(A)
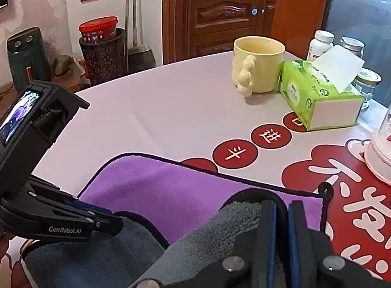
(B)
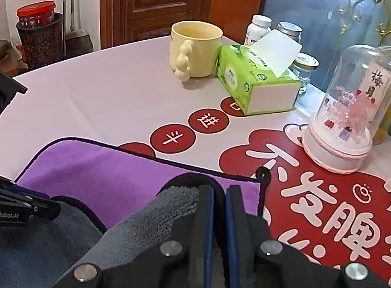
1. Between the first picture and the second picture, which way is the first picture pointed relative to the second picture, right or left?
left
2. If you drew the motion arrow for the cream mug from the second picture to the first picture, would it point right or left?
right
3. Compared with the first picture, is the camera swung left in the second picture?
no
